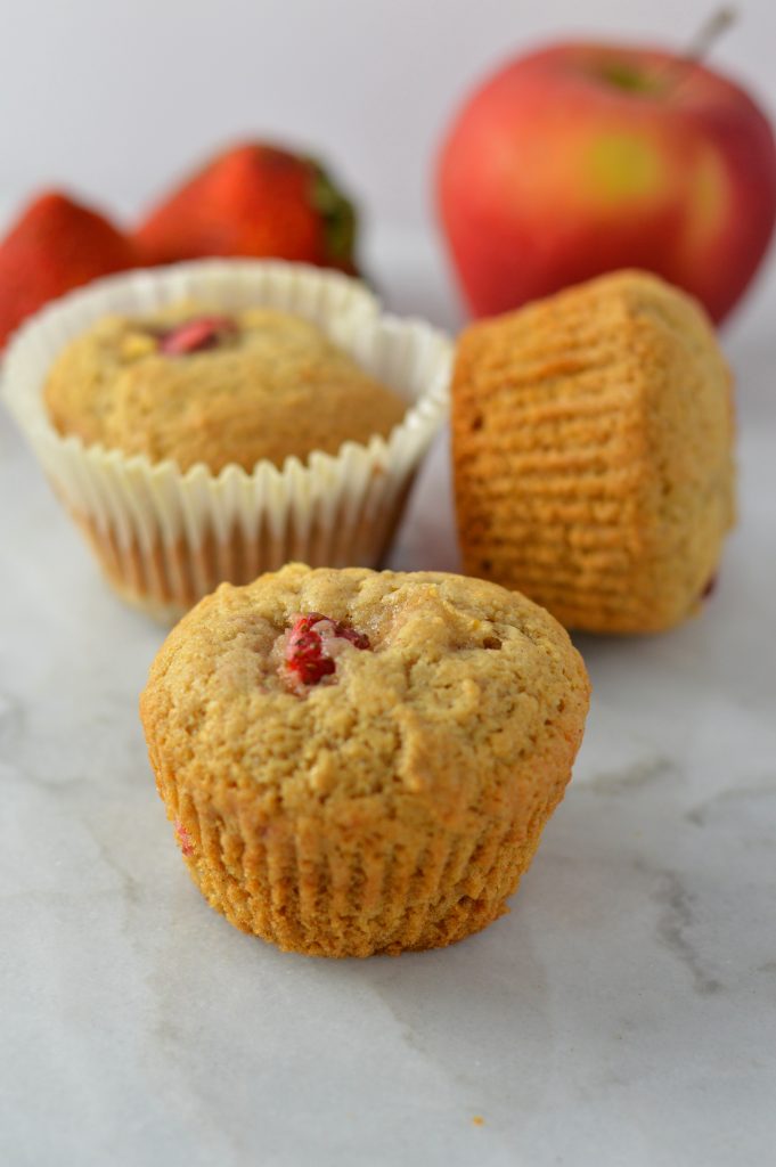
[INFO] the red berry speck at pixel (317, 646) - width: 12 mm
[INFO] closest between the muffin at pixel (360, 752) and the red strawberry at pixel (254, 212): The muffin
[INFO] the muffin at pixel (360, 752) width: 64 mm
[INFO] the red strawberry at pixel (254, 212) len: 46 mm
[INFO] the red berry speck at pixel (317, 646) camera depth: 329 mm
[INFO] Euclidean the muffin at pixel (360, 752)–the red strawberry at pixel (254, 212): 203 mm
